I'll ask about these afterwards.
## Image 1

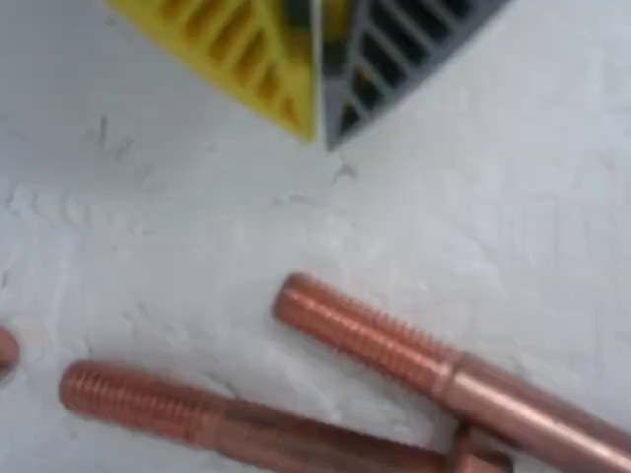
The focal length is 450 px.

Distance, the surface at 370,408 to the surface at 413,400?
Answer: About 1.4 cm.
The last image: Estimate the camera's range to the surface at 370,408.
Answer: About 14.1 cm.
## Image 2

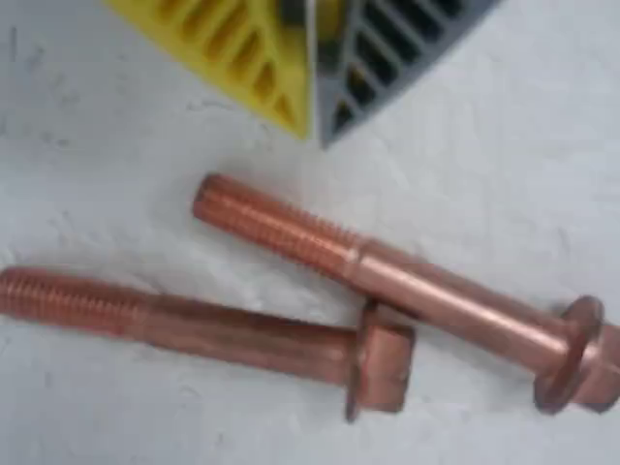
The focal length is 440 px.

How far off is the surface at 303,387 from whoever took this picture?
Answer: About 14.9 cm.
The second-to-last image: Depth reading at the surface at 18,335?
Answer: About 14.4 cm.
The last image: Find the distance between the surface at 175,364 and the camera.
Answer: About 15.3 cm.
